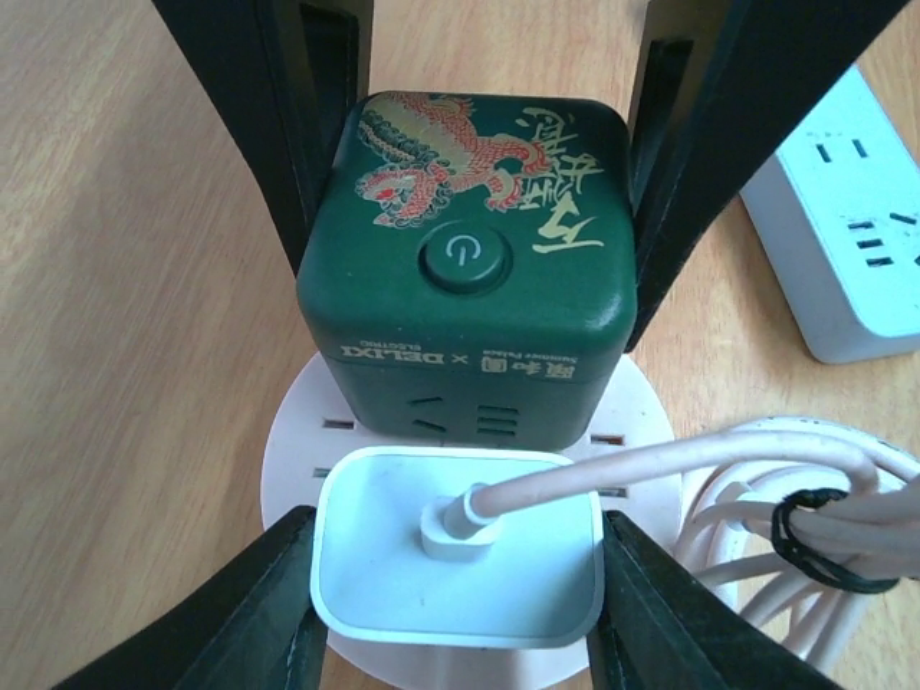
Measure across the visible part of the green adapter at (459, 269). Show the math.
Real size: about 5.4 cm
Endpoints: (303, 262), (634, 277)
Size in the image = sqrt((634 - 303)^2 + (277 - 262)^2) = 331 px
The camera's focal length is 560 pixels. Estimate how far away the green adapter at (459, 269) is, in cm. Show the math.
Distance = focal length * real size / size in the image = 560 * 5.4 / 331 = 9.1 cm
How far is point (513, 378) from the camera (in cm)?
9.8
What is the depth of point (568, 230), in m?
0.09
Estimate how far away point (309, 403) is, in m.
0.15
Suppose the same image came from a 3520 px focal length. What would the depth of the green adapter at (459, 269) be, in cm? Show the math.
Distance = focal length * real size / size in the image = 3520 * 5.4 / 331 = 57.4 cm
